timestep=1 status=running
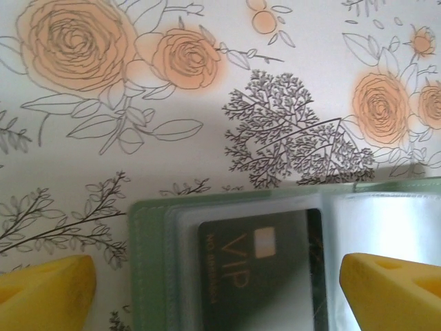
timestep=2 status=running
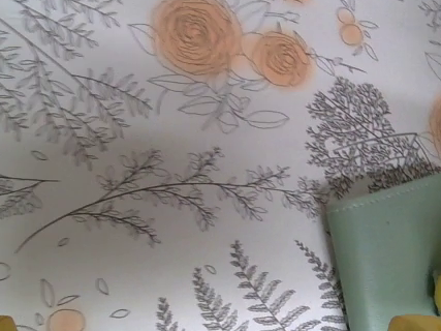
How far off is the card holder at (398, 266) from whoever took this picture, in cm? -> 17.6 centimetres
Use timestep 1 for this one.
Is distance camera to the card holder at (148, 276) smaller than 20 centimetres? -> Yes
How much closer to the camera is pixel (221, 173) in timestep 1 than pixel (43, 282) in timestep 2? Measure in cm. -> 3.0 centimetres
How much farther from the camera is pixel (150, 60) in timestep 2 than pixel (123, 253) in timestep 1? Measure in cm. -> 7.2 centimetres
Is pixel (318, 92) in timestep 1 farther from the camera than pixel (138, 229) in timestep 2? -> No
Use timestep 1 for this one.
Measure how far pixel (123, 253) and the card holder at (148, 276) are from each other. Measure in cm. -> 1.2 centimetres
